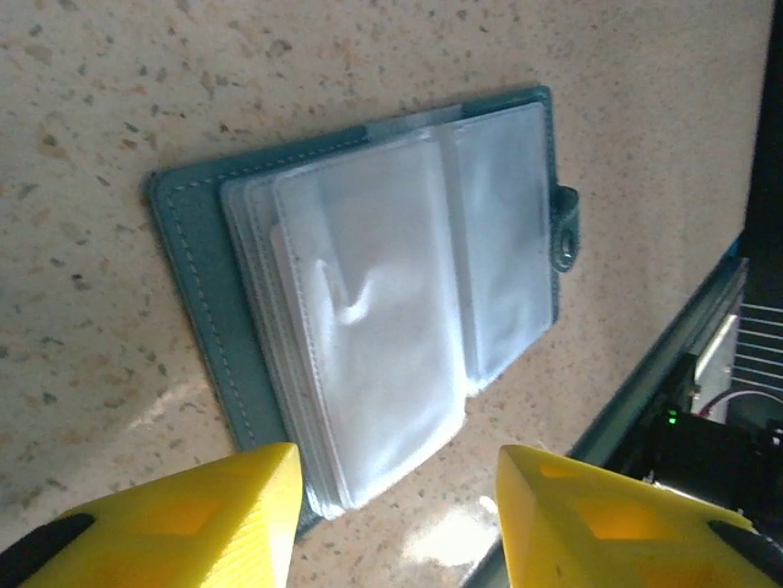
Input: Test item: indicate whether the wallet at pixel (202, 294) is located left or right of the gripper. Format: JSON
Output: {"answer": "left"}
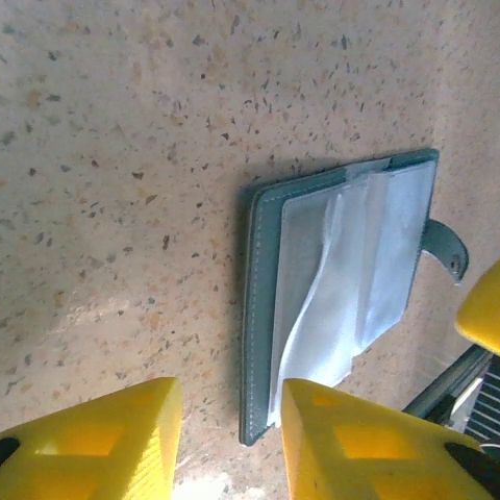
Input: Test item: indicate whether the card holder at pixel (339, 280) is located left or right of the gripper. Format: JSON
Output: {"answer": "right"}
